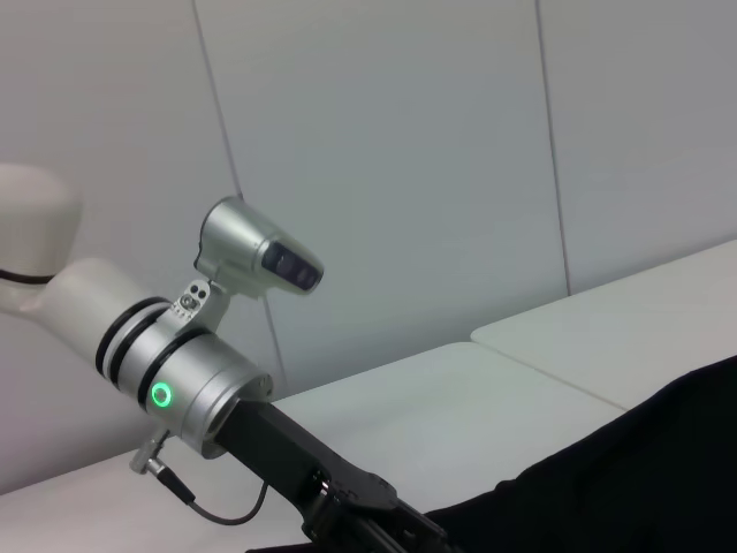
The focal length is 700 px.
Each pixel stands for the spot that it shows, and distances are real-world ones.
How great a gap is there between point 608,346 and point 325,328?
1.022 ft

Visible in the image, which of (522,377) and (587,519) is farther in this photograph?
(522,377)

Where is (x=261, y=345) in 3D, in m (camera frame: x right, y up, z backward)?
(-0.128, -0.075, -0.789)

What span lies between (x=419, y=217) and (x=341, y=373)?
0.681 feet

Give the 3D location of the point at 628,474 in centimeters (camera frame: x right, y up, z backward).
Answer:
(17.5, -13.5, -48.7)

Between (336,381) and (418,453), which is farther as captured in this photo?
(336,381)

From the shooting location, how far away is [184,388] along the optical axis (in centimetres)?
40.7

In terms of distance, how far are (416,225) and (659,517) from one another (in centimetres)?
45.6

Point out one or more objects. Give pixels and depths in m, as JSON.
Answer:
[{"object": "shirt", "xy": [645, 472], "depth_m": 0.485}]

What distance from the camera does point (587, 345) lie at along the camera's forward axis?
73.2 centimetres

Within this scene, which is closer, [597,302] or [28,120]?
[28,120]

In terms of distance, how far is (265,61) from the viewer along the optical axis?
723mm

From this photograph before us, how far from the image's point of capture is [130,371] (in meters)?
0.414

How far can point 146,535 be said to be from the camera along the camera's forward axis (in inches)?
21.57

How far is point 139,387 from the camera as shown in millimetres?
412

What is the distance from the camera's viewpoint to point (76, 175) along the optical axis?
0.689 metres

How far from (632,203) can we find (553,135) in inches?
6.11

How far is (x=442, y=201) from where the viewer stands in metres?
0.826
